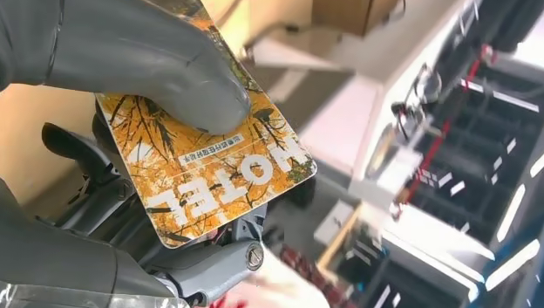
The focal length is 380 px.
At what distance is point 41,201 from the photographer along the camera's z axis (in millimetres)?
435

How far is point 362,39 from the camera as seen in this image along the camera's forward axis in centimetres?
79.4

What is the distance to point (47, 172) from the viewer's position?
0.427m

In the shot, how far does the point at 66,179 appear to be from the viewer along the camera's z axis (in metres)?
0.453

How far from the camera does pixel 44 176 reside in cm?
42.6

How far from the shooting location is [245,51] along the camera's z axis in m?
0.665
